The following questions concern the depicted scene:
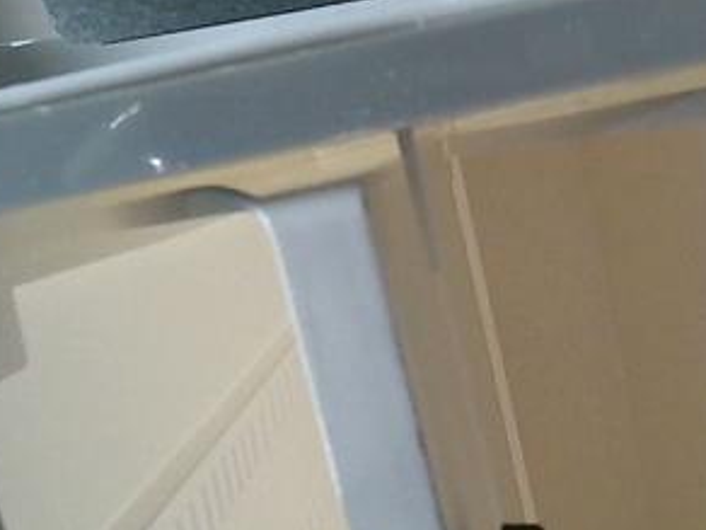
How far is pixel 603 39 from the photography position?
99 millimetres

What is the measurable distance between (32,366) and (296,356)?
156mm

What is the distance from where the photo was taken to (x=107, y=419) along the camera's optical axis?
187mm

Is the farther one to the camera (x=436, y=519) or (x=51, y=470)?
(x=51, y=470)

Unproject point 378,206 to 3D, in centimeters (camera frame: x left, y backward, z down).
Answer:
(-0.3, -11.3, -0.7)

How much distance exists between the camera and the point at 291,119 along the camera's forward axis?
10.5cm

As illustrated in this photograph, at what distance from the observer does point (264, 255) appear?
30.1 cm

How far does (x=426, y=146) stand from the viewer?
12.6 centimetres

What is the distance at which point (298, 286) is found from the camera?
0.110 m

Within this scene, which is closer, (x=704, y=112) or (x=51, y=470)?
(x=704, y=112)

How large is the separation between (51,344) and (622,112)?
10.4 cm

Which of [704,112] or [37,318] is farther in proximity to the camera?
[37,318]

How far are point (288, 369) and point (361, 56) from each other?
214mm

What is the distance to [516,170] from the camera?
11.59 inches

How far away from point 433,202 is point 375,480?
0.041 metres

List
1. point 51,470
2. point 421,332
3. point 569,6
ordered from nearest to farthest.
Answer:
point 569,6
point 421,332
point 51,470

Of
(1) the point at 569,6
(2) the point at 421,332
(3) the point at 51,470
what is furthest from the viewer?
(3) the point at 51,470

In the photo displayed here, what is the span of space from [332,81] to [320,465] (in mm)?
236

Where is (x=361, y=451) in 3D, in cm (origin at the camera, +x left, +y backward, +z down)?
(-0.1, -11.4, 2.2)

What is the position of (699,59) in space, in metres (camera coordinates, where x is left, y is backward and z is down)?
(-0.039, -0.100, -0.023)

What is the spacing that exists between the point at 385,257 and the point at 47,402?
80 mm

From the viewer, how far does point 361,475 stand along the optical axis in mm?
114

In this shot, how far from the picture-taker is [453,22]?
0.101m
